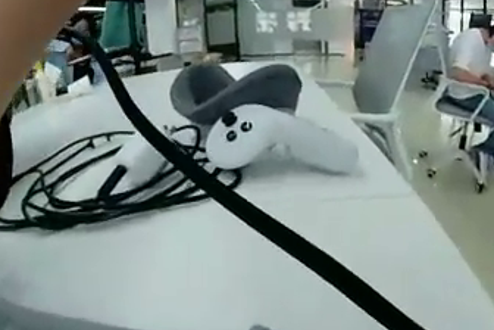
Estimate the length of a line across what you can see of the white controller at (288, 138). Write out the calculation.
True size ~ 12.2 cm
Edges: (209, 135), (346, 141)
Apparent size = sqrt((346 - 209)**2 + (141 - 135)**2) = 137 px
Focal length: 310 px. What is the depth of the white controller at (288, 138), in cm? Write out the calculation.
Distance from the camera = focal length * true size / apparent size = 310 * 12.2 / 137 = 27.6 cm
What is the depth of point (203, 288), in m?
0.158
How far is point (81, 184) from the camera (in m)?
0.273
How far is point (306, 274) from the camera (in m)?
0.166
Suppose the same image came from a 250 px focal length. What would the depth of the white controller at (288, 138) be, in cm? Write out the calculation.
Distance from the camera = focal length * true size / apparent size = 250 * 12.2 / 137 = 22.3 cm
